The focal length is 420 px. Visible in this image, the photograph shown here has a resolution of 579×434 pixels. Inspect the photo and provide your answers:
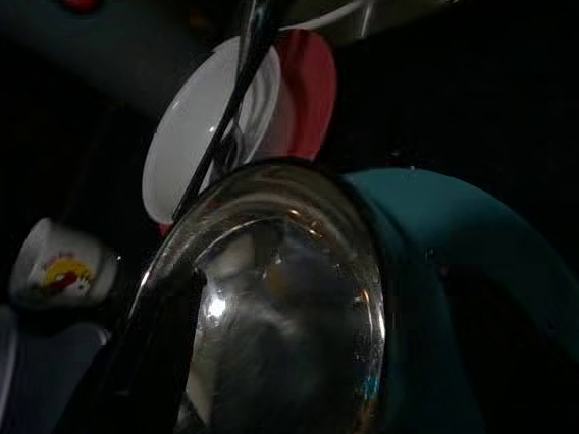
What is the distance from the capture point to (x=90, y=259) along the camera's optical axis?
0.432 meters

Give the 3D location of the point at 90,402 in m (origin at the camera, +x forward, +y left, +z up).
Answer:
(0.065, 0.031, -0.029)

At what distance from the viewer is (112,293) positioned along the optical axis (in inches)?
17.84

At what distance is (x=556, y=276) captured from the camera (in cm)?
15.7

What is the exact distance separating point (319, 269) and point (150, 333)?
0.088 m

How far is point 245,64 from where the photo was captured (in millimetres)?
238

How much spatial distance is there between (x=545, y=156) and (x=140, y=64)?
0.376m

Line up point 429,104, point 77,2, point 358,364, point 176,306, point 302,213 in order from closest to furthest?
point 176,306, point 358,364, point 302,213, point 429,104, point 77,2

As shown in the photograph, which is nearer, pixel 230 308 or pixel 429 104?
pixel 230 308

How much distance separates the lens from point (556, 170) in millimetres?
189

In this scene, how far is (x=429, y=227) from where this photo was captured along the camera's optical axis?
0.206 metres

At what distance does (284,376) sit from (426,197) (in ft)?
0.380

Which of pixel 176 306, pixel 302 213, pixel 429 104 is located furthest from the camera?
pixel 429 104

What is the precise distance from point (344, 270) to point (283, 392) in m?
0.051

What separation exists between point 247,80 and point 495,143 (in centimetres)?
13.9

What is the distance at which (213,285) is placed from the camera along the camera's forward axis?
188 millimetres

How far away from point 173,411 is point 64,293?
1.303 ft

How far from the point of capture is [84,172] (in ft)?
1.749

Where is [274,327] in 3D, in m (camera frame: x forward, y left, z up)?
(0.163, 0.006, -0.043)

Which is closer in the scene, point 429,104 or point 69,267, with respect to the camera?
point 429,104

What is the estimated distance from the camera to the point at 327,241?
158mm

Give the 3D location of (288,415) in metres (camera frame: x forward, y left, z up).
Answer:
(0.150, 0.000, -0.072)

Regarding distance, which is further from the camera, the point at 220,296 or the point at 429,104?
the point at 429,104
